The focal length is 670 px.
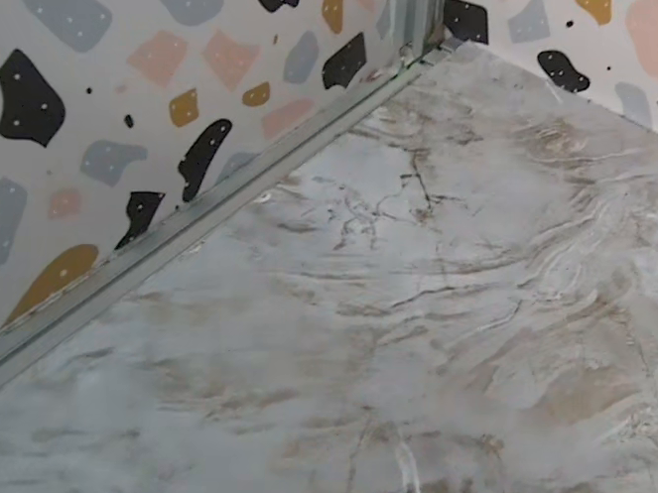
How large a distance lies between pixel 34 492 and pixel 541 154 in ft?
1.11

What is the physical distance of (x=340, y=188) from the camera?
431 millimetres

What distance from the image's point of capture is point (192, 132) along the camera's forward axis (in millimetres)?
473

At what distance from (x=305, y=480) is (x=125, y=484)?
0.07 metres

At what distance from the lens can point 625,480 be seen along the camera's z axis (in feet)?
0.94

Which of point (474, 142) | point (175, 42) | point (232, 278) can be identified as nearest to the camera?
point (232, 278)

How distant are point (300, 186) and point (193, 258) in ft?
0.25

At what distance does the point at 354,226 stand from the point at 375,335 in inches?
3.09

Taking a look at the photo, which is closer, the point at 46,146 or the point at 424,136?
the point at 46,146

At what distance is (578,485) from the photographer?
0.934 ft

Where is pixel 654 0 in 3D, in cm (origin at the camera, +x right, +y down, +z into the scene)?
(24.2, -17.7, 47.7)

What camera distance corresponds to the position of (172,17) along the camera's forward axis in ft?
1.42

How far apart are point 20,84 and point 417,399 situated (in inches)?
8.91

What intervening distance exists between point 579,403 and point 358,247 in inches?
5.90

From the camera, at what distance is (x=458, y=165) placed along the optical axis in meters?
0.45

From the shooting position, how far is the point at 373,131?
1.553 feet

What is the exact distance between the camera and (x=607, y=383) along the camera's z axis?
0.33 metres

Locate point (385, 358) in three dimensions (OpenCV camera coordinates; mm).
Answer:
(29, 53, 341)

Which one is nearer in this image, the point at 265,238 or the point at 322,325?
the point at 322,325

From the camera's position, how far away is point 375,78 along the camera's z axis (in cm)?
60.7

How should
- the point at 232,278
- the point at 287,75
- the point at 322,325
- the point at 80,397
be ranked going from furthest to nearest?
the point at 287,75, the point at 232,278, the point at 322,325, the point at 80,397

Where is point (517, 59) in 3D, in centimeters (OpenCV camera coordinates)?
(16.2, -15.2, 57.7)

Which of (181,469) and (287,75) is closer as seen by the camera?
(181,469)
